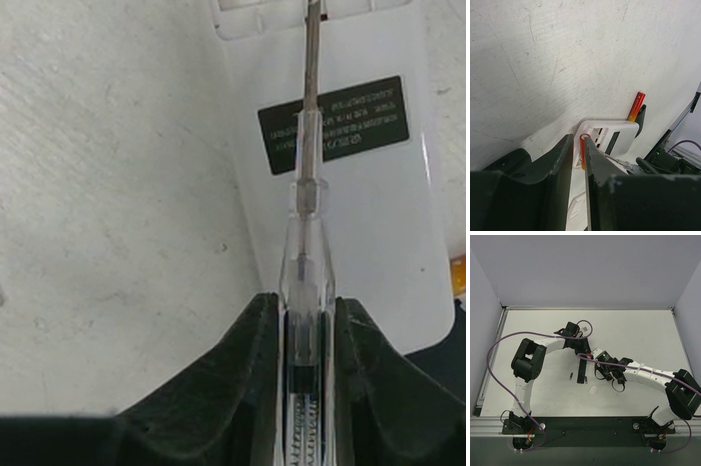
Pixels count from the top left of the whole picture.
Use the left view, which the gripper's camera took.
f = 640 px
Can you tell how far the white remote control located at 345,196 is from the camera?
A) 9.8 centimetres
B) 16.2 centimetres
B) 16.2 centimetres
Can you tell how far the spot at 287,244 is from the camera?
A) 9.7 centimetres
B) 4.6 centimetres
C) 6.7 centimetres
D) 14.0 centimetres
D) 14.0 centimetres
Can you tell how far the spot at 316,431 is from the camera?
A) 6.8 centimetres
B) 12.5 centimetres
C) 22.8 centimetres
B) 12.5 centimetres
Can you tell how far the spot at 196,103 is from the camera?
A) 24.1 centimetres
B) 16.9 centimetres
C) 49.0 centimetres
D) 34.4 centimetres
B) 16.9 centimetres
